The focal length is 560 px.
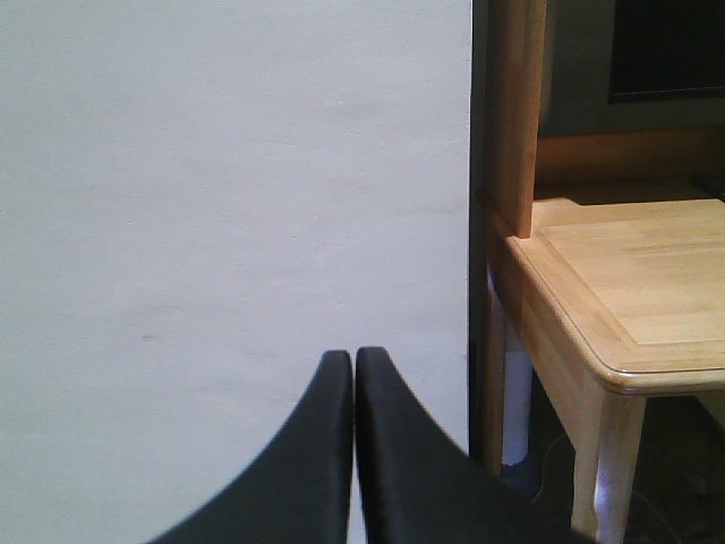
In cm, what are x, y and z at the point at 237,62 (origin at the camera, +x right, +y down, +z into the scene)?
(-13.3, -21.8, 66.8)

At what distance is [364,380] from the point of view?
0.332 feet

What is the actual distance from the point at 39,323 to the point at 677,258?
840 mm

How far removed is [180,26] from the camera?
0.651m

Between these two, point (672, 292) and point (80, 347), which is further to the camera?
point (80, 347)

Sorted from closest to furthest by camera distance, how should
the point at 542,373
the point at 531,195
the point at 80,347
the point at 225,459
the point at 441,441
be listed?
the point at 441,441, the point at 542,373, the point at 531,195, the point at 80,347, the point at 225,459

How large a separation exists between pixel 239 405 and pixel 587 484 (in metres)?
0.510

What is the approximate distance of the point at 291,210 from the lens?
0.743 meters

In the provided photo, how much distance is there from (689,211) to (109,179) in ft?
2.578

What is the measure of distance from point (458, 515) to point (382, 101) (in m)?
0.658

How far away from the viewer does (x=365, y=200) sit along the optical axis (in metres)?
0.737

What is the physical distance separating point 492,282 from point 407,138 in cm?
28.0

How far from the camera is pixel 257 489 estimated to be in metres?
0.069

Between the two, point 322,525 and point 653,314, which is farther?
point 653,314

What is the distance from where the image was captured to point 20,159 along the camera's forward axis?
71.0 centimetres

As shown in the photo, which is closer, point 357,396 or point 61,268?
point 357,396

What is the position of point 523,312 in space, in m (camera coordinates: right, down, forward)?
(0.215, 0.081, 0.697)

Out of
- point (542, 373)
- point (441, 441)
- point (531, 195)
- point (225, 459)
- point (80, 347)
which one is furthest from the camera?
point (225, 459)

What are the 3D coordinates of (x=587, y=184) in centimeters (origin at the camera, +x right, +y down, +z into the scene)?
(39.3, -10.4, 93.5)

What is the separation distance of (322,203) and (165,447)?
0.482 meters

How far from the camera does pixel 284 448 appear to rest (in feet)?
0.264

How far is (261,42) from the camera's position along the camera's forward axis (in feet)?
2.164

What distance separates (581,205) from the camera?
2.762 ft
